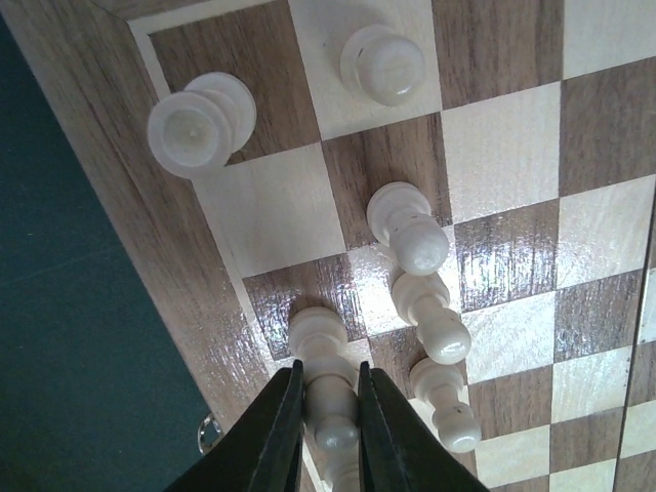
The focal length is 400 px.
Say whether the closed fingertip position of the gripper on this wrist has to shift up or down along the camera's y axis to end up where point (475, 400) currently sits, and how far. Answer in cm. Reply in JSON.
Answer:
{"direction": "down", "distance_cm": 2.0}

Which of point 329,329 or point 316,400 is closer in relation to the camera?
point 316,400

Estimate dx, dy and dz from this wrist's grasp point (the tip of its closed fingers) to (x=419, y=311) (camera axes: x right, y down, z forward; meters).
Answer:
(0.023, -0.017, 0.008)

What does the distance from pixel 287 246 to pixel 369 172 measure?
29mm

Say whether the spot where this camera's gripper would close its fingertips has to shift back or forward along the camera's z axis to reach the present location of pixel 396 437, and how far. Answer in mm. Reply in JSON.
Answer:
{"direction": "back", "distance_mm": 36}

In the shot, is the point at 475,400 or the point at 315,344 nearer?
the point at 315,344

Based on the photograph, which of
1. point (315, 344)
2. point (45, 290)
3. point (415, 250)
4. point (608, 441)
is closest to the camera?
point (415, 250)

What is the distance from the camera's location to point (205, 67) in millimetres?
87

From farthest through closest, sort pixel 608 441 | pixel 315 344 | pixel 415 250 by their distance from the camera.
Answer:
pixel 608 441, pixel 315 344, pixel 415 250

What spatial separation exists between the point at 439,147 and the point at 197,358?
0.091 meters

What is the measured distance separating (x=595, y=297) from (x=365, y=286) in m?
0.074

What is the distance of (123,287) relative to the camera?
135 mm

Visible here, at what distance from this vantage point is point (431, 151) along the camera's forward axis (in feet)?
0.327

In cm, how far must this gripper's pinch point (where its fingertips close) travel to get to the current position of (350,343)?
2.9

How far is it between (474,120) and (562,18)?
0.091 feet

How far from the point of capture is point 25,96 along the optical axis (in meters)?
0.108

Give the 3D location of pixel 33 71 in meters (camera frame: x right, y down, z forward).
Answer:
(-0.063, -0.038, 0.085)

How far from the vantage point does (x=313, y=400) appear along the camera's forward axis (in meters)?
0.086

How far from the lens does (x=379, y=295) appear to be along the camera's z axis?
11.7 centimetres

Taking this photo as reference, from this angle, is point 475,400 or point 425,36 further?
point 475,400

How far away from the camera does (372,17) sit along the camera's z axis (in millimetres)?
86

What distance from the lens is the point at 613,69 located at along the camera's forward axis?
0.095m

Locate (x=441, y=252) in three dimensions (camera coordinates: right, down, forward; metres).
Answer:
(0.023, 0.001, 0.082)

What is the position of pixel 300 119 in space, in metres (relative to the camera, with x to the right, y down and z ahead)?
(-0.007, -0.030, 0.094)

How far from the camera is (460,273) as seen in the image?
11.6 centimetres

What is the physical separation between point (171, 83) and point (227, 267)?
0.154 feet

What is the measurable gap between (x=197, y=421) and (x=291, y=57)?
14.4cm
